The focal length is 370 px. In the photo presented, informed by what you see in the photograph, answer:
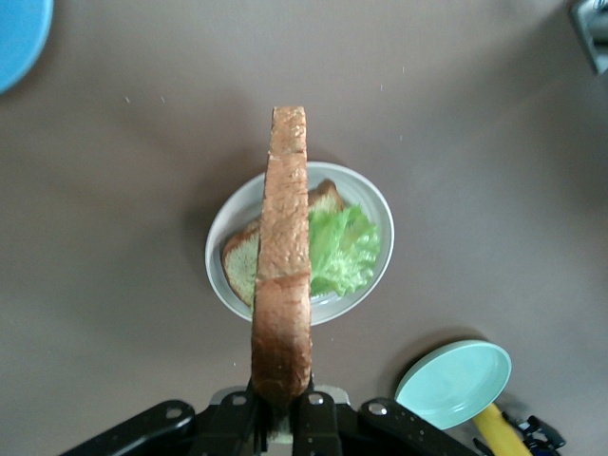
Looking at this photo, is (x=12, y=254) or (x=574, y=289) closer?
(x=12, y=254)

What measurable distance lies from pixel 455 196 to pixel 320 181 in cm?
16.5

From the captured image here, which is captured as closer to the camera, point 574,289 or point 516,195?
point 516,195

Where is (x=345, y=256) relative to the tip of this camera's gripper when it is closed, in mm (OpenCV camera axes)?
(49, -37, 209)

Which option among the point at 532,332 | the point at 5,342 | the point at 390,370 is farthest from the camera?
the point at 532,332

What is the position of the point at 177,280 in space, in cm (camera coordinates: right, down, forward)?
(-13.8, 5.1, 38.9)

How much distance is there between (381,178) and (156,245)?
0.239m

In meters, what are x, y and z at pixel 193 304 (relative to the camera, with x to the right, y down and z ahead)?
(-0.126, 0.080, 0.408)

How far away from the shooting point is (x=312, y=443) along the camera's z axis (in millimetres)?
89

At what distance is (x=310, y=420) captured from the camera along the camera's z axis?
0.102 meters

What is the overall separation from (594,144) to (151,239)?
509 mm

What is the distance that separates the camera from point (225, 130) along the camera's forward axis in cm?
32.6

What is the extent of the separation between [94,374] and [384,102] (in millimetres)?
437

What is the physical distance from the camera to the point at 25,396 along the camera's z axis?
1.360 feet

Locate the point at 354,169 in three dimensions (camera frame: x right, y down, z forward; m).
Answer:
(0.048, -0.064, 0.375)

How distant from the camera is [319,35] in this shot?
0.307 m

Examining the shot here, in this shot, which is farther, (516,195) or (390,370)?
(390,370)

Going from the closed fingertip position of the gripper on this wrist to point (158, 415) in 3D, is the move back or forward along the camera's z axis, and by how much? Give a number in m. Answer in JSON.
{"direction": "back", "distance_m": 0.057}

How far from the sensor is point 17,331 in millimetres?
373

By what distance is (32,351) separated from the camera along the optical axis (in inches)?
15.32

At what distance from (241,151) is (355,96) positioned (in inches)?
4.60

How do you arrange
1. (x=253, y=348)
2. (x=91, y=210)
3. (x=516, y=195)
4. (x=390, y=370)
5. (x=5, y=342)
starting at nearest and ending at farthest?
1. (x=253, y=348)
2. (x=91, y=210)
3. (x=5, y=342)
4. (x=516, y=195)
5. (x=390, y=370)

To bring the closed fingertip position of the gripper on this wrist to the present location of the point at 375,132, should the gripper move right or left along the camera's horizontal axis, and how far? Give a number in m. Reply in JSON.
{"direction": "right", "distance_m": 0.077}

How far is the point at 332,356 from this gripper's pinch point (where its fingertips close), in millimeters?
356

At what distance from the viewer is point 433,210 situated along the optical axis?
1.385 feet

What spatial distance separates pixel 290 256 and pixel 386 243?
30.5cm

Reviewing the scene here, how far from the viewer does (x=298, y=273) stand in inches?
4.71
